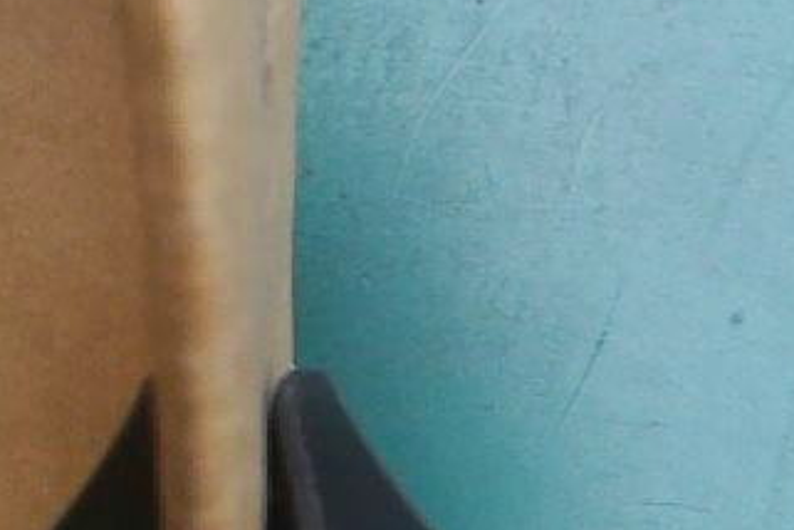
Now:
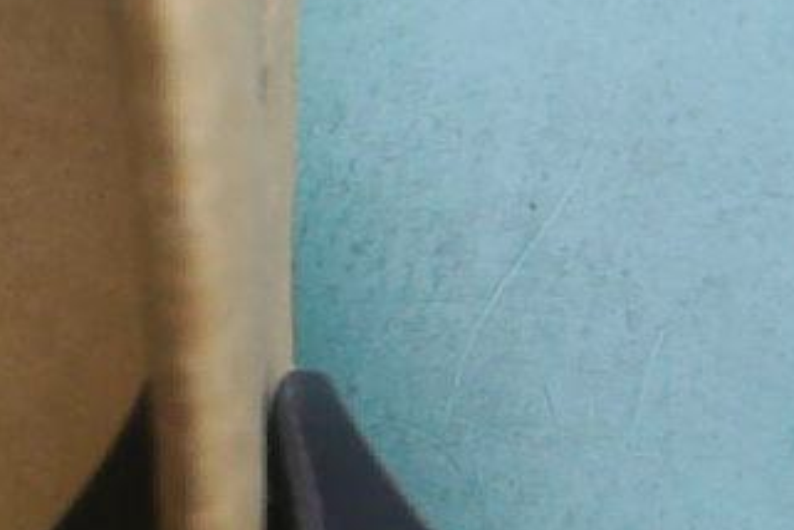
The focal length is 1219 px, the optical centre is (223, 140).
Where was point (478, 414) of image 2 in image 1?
[423, 194]
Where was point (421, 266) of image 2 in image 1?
[373, 60]
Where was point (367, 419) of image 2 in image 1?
[320, 201]
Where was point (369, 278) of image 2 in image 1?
[324, 72]
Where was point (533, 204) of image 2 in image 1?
out of view
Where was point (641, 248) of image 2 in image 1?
[582, 38]
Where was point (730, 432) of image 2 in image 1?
[659, 204]
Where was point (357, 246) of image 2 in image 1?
[315, 42]
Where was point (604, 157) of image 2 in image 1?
out of view
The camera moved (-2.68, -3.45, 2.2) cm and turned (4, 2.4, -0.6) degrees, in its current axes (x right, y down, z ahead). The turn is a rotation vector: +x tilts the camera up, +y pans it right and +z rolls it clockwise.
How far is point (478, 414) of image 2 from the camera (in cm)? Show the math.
Match in image 1: (423, 194)
Lens distortion: small
Corrected for the turn = (423, 194) rotated by (-4, -2.4, 0.6) degrees = (371, 281)
Shift in y = 281 - 414 = -133 px
Pixels from centre = 281 - 140 = 141 px
Depth = (focal length · move down - pixels from centre · move ahead) / shift = (1219 · (-3.45) - 141 · 2.2) / (-133) = (-4205.55 - 310.2) / (-133) = -4515.75 / (-133) = 34.0 cm
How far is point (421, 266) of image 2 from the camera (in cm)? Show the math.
Match in image 1: (373, 60)
Lens distortion: small
Corrected for the turn = (373, 60) rotated by (-4, -2.4, 0.6) degrees = (322, 147)
Shift in y = 147 - 266 = -119 px
Pixels from centre = 147 - 140 = 7 px
Depth = (focal length · move down - pixels from centre · move ahead) / shift = (1219 · (-3.45) - 7 · 2.2) / (-119) = (-4205.55 - 15.4) / (-119) = -4220.95 / (-119) = 35.5 cm
